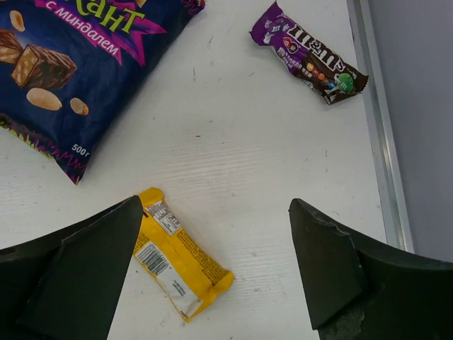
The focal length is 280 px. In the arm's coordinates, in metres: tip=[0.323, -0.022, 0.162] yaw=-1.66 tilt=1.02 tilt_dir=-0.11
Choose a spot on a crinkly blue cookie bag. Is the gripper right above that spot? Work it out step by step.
Crinkly blue cookie bag: pixel (76, 57)
Where the gripper would land: (216, 208)
Error right in the image ≈ -0.127 m
Error up in the image ≈ 0.132 m
Image right, in the arm's axes = (cos(yaw), sin(yaw)) = (cos(-1.66), sin(-1.66)) = (-0.089, -0.996)
Image up, in the arm's axes = (-sin(yaw), cos(yaw)) = (0.996, -0.089)
Move = error right × image right + error up × image up = -0.127 × (-0.089, -0.996) + 0.132 × (0.996, -0.089) = (0.143, 0.115) m
Goal = tip + move = (0.323, -0.022) + (0.143, 0.115) = (0.466, 0.093) m
Length of the move = √(0.143² + 0.115²) = 0.184 m
Lined up (within 0.02 m)? 0.184 ≥ 0.02, so no
